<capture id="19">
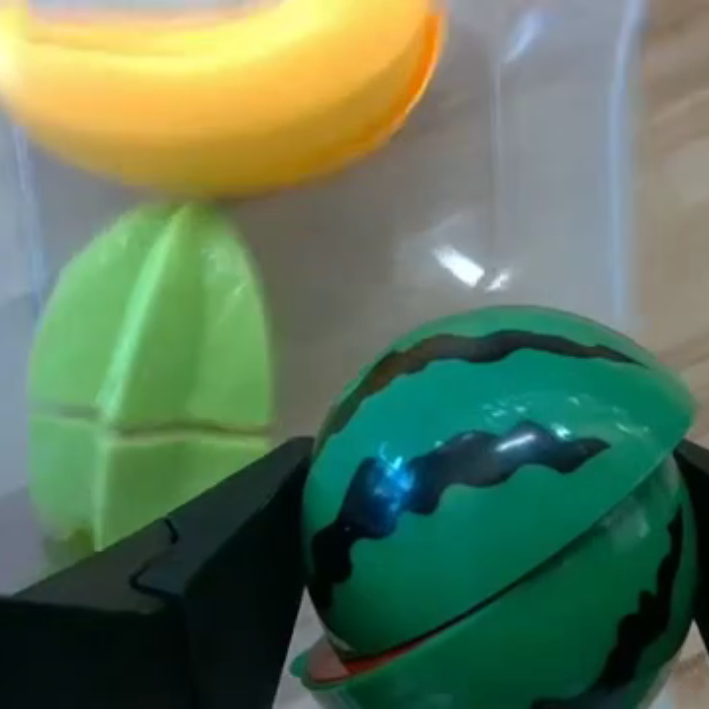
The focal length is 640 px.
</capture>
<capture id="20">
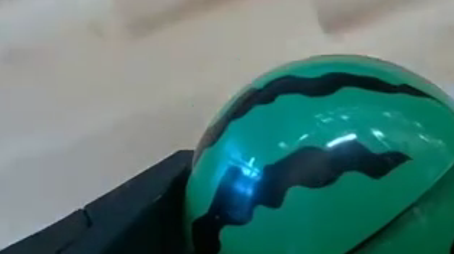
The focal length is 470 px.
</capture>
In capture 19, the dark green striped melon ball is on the right.
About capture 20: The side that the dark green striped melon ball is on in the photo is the right.
